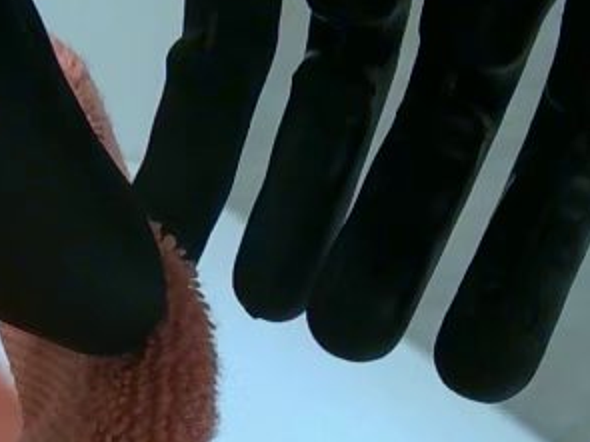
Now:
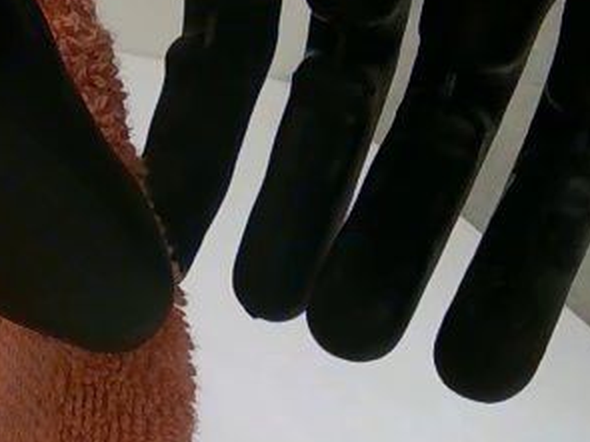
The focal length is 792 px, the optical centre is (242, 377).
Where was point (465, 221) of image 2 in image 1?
hidden
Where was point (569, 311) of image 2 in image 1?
hidden
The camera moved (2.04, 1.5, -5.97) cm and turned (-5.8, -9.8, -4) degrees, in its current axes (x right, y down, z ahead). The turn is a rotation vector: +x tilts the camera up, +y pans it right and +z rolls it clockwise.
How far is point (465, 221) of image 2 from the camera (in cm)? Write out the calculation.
Match in image 1: hidden, so can't triangulate
Depth ≈ 85.4 cm
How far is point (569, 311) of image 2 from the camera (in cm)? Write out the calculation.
Match in image 1: hidden, so can't triangulate
Depth ≈ 77.2 cm
